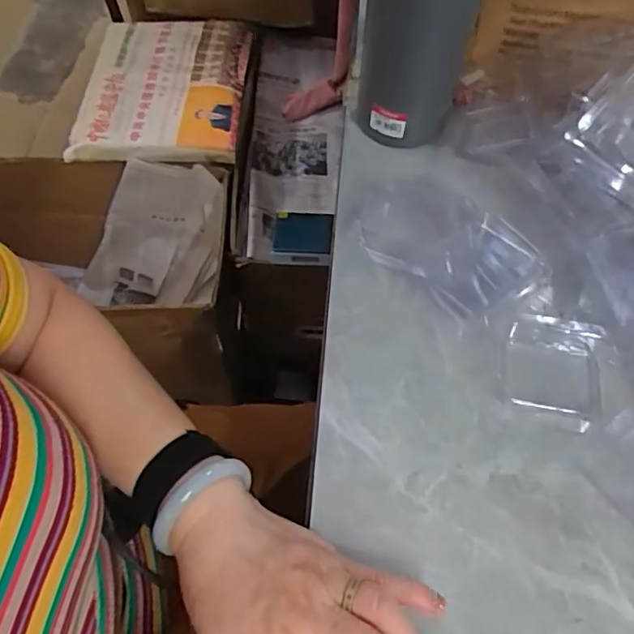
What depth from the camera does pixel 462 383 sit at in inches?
15.39

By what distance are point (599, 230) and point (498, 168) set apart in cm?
9.4

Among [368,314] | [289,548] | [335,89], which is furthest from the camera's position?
[335,89]

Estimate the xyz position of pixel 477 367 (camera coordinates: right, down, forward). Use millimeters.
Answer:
(116, 36, 397)

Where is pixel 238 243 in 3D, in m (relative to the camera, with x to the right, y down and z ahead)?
(-0.126, -0.118, 0.886)

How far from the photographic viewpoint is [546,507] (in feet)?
1.137

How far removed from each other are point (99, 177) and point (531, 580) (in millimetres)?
915

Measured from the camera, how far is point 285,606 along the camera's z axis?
28.0 cm

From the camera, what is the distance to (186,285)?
118.2 centimetres

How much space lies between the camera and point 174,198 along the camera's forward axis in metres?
0.974

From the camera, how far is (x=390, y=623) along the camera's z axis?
0.276 m

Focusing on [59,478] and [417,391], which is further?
[417,391]

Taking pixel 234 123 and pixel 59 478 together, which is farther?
pixel 234 123

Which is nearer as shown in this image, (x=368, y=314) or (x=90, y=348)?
(x=90, y=348)

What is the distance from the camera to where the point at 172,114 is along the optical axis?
916 mm

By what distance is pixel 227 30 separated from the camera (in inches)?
41.71

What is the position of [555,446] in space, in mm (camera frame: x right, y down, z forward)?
(159, 86, 367)

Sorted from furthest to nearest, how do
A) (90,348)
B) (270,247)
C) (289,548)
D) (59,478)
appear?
(270,247)
(90,348)
(289,548)
(59,478)

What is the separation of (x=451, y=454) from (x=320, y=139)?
77.1 centimetres

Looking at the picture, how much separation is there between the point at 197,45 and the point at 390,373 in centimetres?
89.2

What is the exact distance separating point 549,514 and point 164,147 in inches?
31.09

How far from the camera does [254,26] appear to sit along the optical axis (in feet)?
3.473

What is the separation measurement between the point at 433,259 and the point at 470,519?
185 millimetres
